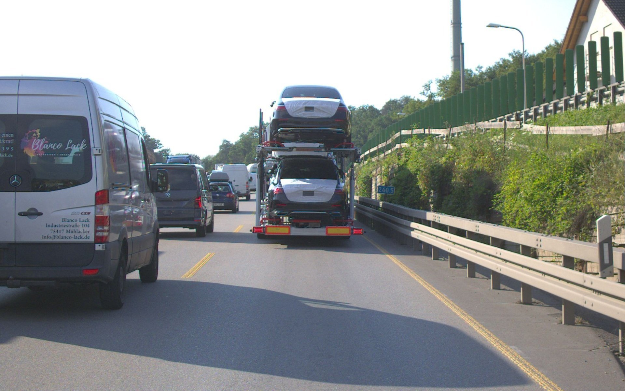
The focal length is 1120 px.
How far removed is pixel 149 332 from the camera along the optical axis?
11280 millimetres

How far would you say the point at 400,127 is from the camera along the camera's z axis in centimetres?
4794

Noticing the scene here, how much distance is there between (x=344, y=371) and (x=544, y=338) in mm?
2977

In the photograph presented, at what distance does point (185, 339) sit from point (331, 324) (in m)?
1.82

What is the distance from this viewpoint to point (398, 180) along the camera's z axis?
42786mm

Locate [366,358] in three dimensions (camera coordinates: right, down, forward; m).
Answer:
(0.49, 1.45, 9.75)

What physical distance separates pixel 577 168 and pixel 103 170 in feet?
30.8

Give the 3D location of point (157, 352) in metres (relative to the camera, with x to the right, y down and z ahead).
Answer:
(-1.37, 1.43, 10.00)

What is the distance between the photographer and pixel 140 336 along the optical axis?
11.0m

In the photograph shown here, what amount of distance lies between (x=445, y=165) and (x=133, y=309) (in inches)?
733

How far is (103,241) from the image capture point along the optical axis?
37.2 ft

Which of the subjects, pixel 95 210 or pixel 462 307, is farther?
pixel 462 307

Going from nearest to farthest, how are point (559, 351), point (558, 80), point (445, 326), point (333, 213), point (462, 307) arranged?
point (559, 351)
point (445, 326)
point (462, 307)
point (333, 213)
point (558, 80)

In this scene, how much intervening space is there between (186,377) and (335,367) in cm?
128

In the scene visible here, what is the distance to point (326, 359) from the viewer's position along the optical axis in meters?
9.70

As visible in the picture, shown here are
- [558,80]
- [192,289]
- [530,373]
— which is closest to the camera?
[530,373]

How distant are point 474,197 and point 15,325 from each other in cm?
1680

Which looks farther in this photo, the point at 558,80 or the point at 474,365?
the point at 558,80

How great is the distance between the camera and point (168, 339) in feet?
35.1

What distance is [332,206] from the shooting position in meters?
24.8

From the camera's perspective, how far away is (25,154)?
11.2 metres

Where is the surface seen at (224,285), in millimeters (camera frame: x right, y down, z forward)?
(-1272, 1372, 16412)

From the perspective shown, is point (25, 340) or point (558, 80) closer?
point (25, 340)
